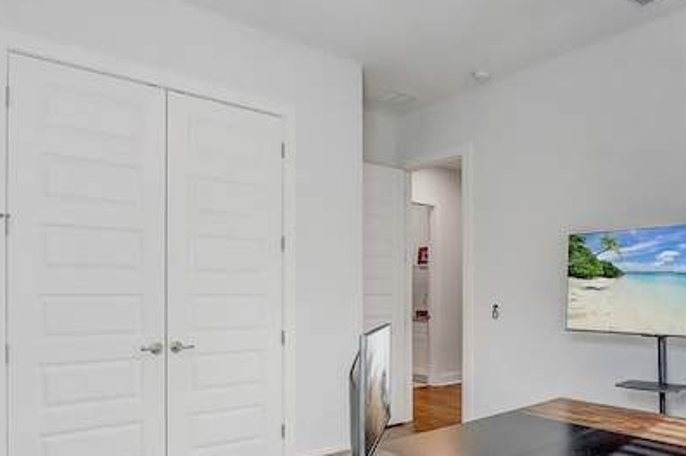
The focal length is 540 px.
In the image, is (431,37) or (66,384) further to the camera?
(431,37)

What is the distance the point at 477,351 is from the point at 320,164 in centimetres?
197

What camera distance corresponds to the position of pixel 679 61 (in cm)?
326

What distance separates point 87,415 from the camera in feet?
9.46

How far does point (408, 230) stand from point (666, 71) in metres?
2.49

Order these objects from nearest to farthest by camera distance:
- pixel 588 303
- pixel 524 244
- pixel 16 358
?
pixel 16 358, pixel 588 303, pixel 524 244

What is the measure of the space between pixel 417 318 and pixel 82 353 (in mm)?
4829

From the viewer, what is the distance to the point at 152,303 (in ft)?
10.3

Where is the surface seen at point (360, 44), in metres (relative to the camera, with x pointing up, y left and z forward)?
(1.26, -0.13, 3.86)

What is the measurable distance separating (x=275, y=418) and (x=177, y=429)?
66cm

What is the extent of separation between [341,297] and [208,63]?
5.87 ft

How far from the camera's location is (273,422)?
3.55 metres

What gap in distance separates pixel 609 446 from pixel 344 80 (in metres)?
3.12

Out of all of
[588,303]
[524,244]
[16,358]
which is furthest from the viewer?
[524,244]

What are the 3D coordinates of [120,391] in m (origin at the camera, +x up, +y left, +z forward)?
(-0.91, 1.22, 2.99)

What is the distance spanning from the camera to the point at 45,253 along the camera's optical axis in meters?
2.84

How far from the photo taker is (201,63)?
3.47m

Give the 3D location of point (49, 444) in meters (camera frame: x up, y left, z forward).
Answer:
(-1.11, 1.49, 2.77)

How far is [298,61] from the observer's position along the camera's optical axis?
3.89 metres

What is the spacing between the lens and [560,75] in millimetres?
3940

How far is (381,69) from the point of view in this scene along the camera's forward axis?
4.29m

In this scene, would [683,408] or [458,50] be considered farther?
[458,50]

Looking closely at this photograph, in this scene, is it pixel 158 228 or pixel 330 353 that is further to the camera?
pixel 330 353
